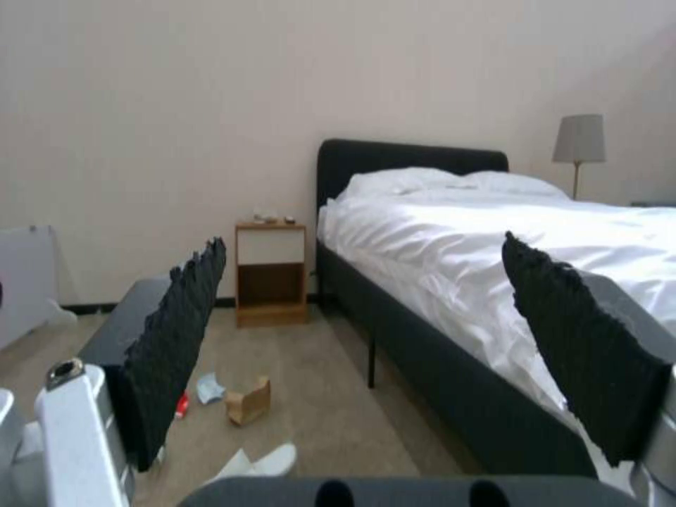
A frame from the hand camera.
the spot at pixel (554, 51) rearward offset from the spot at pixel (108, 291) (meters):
0.60
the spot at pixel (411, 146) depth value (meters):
2.37
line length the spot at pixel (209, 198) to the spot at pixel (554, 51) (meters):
2.66
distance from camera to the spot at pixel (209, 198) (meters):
2.10
